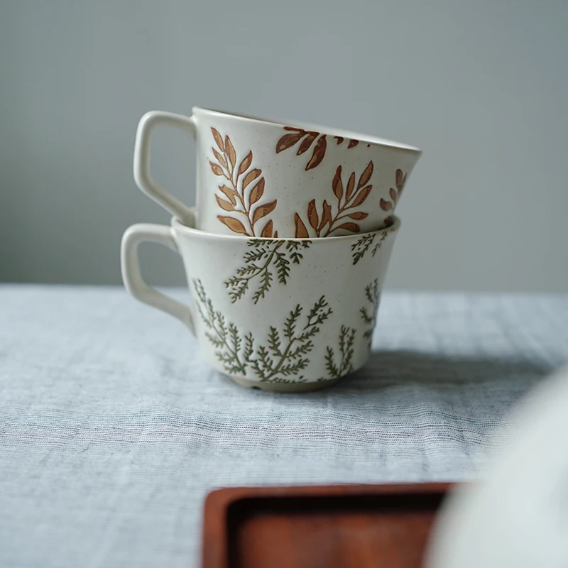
<question>Give me the direct distance from the ceramic mug @ (281, 175) to the mug with green fern pattern @ (272, 300). (Unit: meters) Digits only.</question>
<answer>0.052</answer>
<question>Give me the range from the camera to the mug rim @ (271, 239). (Unit: meters) Digits only.</question>
<answer>0.429</answer>
<question>What's the depth to the mug with green fern pattern @ (272, 300)? (Unit: meters) Digits only.</question>
<answer>0.439</answer>
<question>What is the distance between the camera and the ceramic mug @ (281, 175)? (Unit: meters) Digits only.</question>
<answer>0.428</answer>
